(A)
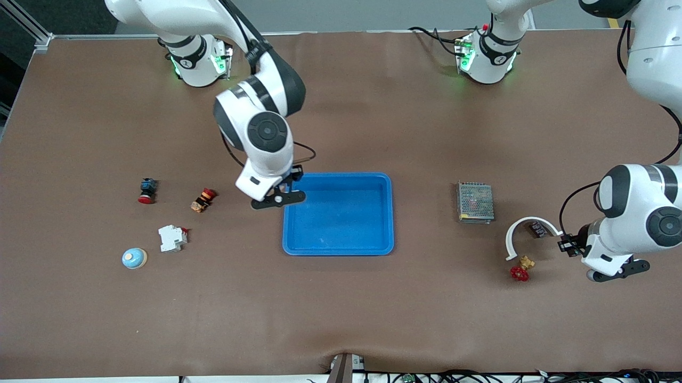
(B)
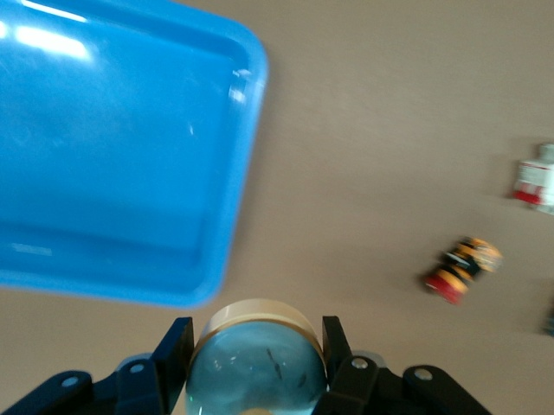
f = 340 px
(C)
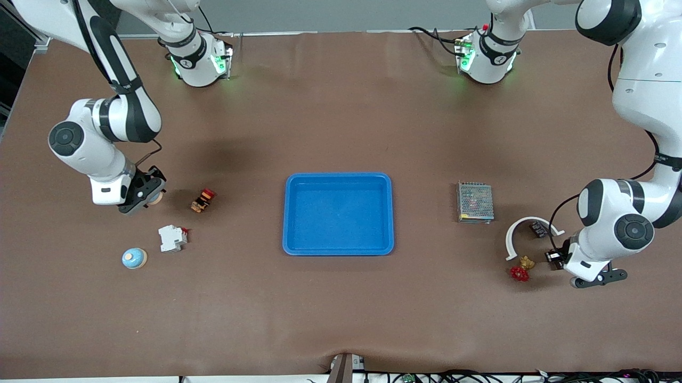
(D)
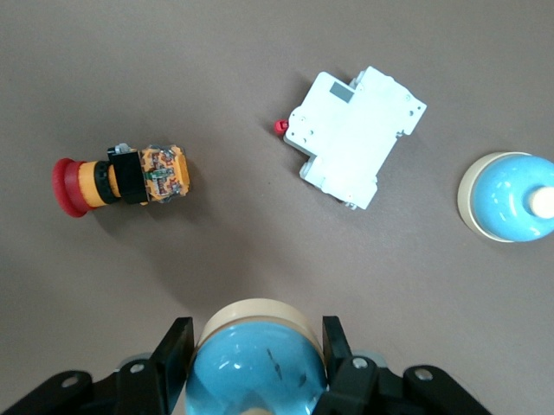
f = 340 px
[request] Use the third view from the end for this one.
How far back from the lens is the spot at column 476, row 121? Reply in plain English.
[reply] Roughly 13.8 inches.
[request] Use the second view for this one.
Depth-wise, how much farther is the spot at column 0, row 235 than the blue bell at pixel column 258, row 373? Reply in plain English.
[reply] Close to 7.4 inches.
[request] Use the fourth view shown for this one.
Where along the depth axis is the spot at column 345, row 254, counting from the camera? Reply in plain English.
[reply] The spot at column 345, row 254 sits about 9.7 inches away.
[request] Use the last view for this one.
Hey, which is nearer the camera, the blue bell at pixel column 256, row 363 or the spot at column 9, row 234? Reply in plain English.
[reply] The closer one is the blue bell at pixel column 256, row 363.
